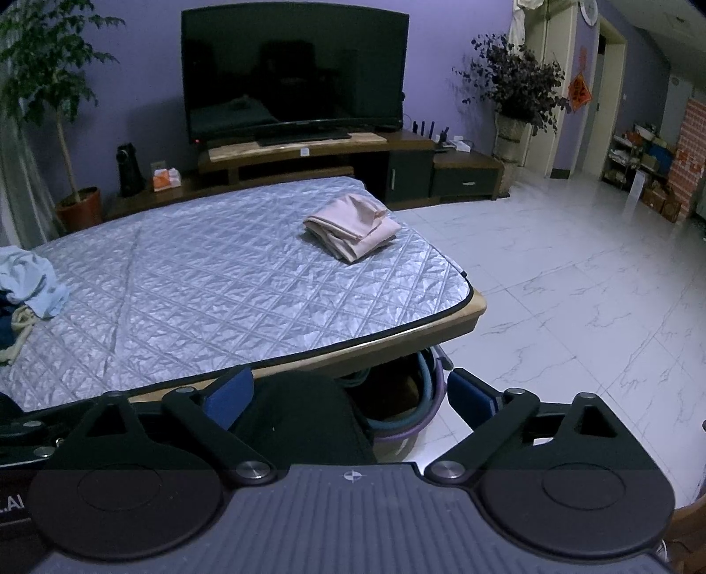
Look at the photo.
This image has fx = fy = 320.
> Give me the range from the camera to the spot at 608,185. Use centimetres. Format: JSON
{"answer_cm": 307.6}
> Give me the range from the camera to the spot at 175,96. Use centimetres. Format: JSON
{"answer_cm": 127.3}
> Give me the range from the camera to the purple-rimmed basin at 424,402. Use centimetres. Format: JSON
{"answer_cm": 72.1}
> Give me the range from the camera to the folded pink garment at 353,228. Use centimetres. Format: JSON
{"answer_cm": 65.7}
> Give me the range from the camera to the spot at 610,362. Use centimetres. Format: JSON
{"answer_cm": 99.0}
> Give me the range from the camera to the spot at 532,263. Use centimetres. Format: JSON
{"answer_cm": 147.3}
